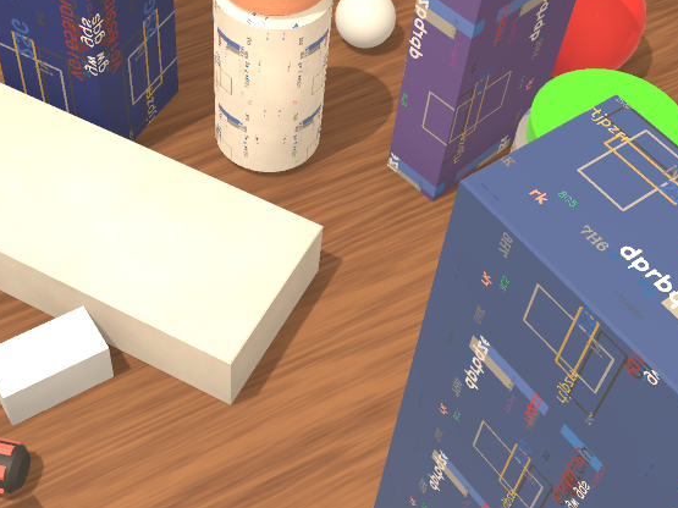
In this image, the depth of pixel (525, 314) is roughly 26.4 cm.
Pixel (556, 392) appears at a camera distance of 26.9 cm.
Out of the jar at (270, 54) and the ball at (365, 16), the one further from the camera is the ball.
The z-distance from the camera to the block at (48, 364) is 51.0 cm.
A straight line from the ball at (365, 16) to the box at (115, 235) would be 23.3 cm long.
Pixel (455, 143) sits 59.5 cm from the camera.
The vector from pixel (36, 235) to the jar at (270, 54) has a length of 15.2 cm.
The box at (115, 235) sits 54.3 cm from the camera.
